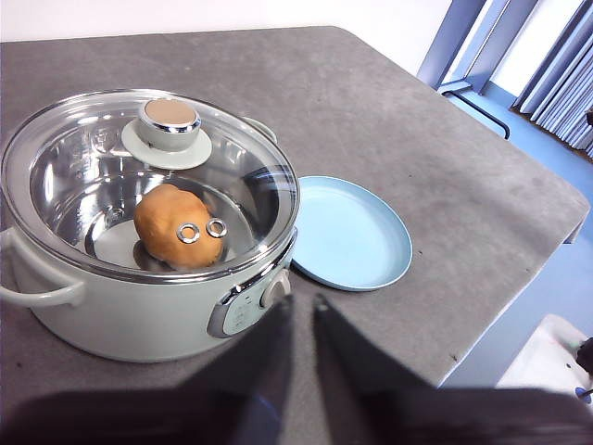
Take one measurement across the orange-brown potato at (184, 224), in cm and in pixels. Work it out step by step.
Real span ≈ 6.9 cm
Edge pixels: (152, 257), (205, 204)
Span in the image = √((205 − 152)² + (257 − 204)²) = 75 px
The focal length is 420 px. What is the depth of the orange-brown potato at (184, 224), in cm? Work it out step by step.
Distance from the camera = focal length × real span ÷ span in the image = 420 × 6.9 ÷ 75 = 38.6 cm
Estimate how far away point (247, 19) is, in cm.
98.7
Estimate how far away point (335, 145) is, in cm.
73.9
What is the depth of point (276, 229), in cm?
37.0
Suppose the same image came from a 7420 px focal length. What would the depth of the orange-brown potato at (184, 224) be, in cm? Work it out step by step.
Distance from the camera = focal length × real span ÷ span in the image = 7420 × 6.9 ÷ 75 = 682.6 cm
